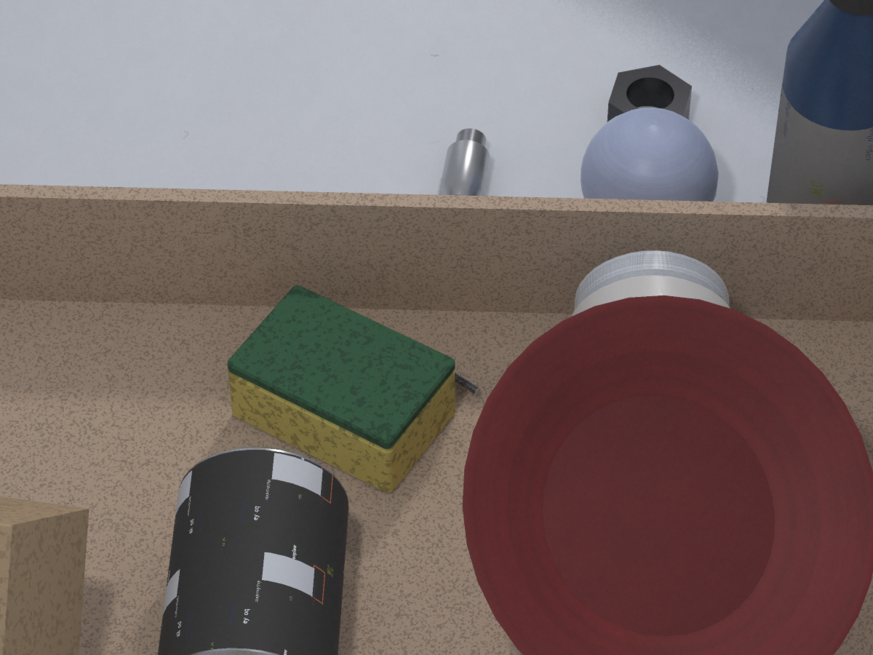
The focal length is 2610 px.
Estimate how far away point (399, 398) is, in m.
1.17
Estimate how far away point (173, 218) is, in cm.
121.0
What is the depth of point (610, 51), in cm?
137.3
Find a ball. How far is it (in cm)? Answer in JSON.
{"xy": [650, 159], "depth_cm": 123.4}
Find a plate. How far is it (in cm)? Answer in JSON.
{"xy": [668, 490], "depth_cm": 110.3}
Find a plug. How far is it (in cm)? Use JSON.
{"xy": [465, 165], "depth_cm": 128.9}
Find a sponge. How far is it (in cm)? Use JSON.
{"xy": [342, 388], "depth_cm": 117.1}
